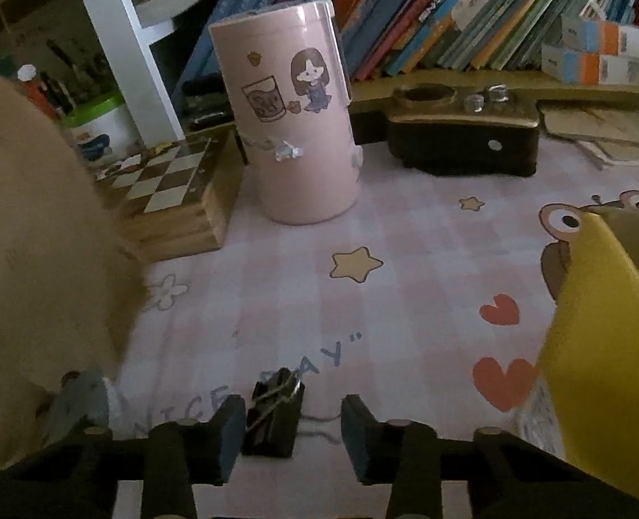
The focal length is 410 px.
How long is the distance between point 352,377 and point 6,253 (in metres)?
0.20

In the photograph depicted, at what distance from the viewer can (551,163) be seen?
1.125ft

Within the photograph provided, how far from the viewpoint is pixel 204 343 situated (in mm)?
252

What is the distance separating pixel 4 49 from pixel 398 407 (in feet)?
2.72

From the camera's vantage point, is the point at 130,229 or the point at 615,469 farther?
the point at 130,229

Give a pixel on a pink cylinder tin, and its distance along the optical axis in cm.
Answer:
(289, 119), 27.2 cm

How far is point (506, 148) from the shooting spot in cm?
31.8

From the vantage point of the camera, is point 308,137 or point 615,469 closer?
point 615,469

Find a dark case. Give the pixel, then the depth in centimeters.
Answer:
(465, 141), 32.5 centimeters

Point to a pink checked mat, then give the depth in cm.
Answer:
(284, 292), 27.4 cm

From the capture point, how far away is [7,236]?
0.589ft

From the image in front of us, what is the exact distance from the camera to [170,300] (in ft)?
0.95

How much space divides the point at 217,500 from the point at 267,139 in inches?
9.05

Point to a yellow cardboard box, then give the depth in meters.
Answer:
(629, 359), 0.081 meters

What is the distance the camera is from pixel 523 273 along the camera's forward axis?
9.80 inches

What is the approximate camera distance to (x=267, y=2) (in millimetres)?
406

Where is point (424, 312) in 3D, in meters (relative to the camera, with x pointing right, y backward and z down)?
(0.062, -0.241, 0.030)

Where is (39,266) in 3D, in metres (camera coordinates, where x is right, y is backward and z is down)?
(-0.158, -0.199, 0.000)

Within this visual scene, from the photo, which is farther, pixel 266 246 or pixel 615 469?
pixel 266 246

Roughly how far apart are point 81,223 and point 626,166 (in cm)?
47.0

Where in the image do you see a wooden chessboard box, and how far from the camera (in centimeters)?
[172,197], 31.0 centimeters

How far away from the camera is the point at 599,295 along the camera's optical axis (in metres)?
0.10

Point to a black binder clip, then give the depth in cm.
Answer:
[275,420], 19.0 cm
